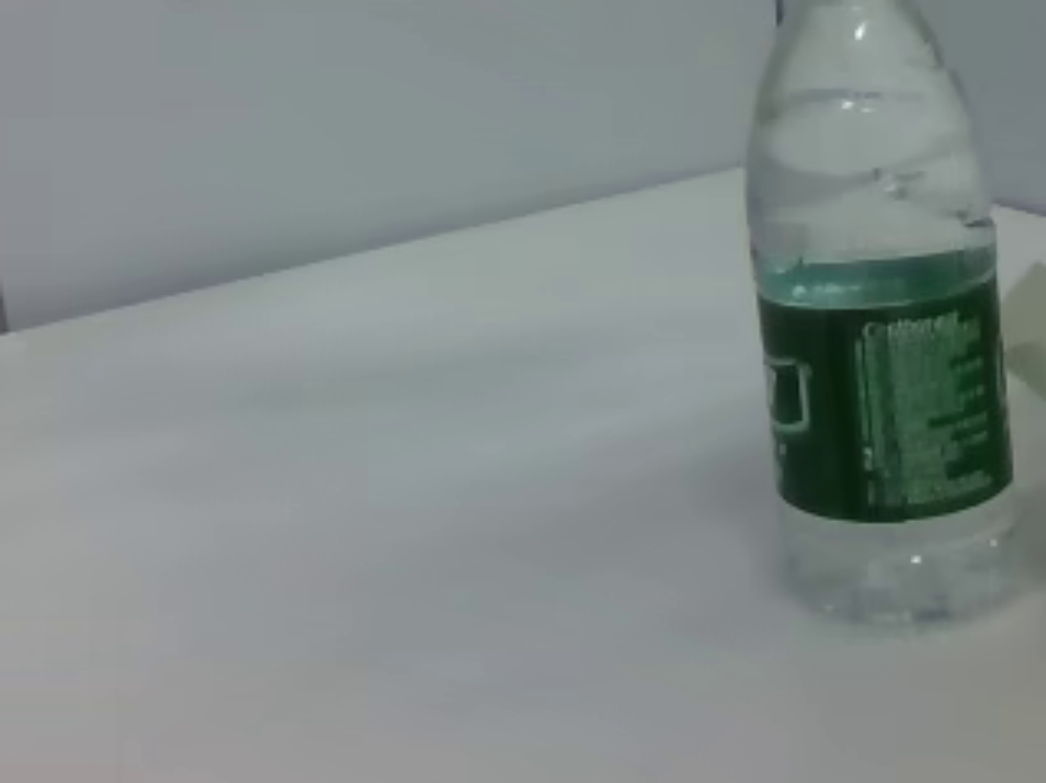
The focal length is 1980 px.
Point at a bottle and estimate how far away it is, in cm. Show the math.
Pixel: (866, 192)
Opposite edges: (754, 271), (996, 246)
Apparent span = sqrt((996 - 754)^2 + (271 - 246)^2) = 243 px
Real span ≈ 5.8 cm
Distance from the camera = focal length * real span / apparent span = 1980 * 5.8 / 243 = 47.3 cm
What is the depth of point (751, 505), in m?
0.578
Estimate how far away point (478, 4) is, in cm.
95.7
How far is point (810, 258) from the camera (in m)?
0.472
